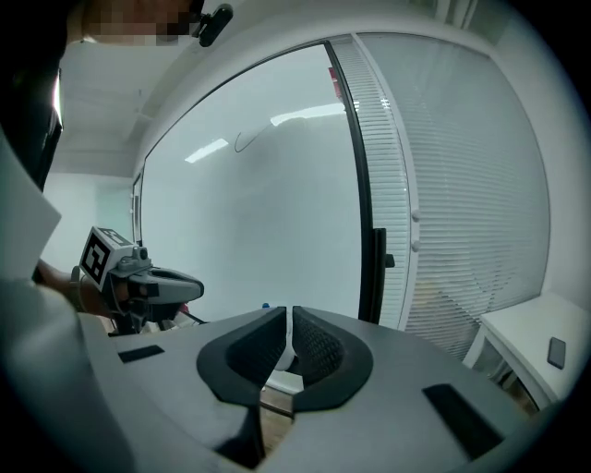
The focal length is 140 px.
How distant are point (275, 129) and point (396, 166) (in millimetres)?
458

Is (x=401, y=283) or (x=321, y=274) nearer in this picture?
(x=321, y=274)

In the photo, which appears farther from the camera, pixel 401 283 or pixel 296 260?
pixel 401 283

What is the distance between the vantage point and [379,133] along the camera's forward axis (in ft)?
1.429

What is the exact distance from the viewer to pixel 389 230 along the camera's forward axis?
1.520ft

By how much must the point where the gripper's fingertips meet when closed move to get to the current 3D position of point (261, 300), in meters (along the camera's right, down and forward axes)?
(-0.075, 0.107, 0.215)

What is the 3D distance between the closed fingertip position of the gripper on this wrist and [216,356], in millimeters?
70

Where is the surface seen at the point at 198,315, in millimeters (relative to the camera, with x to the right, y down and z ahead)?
(-373, 305, 428)

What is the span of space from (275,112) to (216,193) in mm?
264

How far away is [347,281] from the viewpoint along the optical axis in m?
0.244

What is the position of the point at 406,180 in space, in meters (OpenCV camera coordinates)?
(0.418, -0.208, 0.418)

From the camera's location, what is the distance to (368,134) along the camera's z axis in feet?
1.482

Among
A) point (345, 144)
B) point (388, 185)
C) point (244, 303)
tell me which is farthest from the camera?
point (388, 185)

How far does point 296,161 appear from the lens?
263mm

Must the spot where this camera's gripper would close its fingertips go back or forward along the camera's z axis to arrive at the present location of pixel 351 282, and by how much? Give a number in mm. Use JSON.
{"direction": "forward", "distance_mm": 135}

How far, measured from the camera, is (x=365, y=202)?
217 mm

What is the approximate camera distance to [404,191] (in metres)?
0.428

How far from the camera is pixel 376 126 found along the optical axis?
17.11 inches

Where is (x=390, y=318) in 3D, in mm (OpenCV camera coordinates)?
(400, 346, 469)

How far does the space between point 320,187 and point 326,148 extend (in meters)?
0.078

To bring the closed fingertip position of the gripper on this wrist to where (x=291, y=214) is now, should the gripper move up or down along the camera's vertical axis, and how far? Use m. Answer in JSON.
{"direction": "up", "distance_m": 0.096}

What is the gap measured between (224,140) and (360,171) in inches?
14.84

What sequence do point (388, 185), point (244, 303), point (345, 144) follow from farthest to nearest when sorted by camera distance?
point (388, 185) > point (244, 303) > point (345, 144)

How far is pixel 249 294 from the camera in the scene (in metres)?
0.334

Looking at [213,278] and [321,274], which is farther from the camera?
[213,278]

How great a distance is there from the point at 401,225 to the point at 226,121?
690 millimetres

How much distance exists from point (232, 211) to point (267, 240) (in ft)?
0.418
